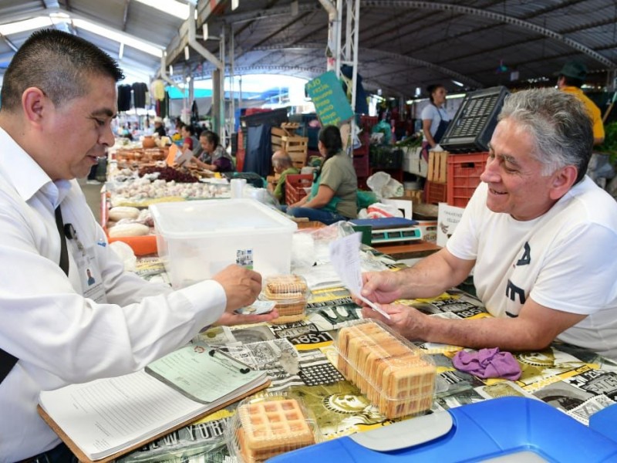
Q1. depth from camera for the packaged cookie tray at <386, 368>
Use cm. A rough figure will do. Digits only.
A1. 127

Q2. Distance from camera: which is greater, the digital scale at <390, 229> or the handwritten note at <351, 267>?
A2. digital scale

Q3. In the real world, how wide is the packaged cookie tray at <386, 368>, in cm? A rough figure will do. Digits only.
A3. 14

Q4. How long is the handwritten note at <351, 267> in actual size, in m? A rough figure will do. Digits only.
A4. 0.23

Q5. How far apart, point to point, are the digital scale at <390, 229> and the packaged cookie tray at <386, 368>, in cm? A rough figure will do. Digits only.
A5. 143

